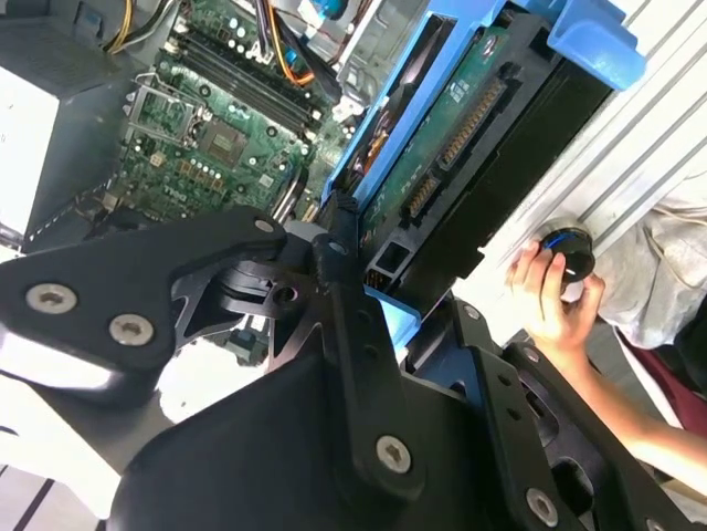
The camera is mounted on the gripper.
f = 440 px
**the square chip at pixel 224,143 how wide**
0.041 meters

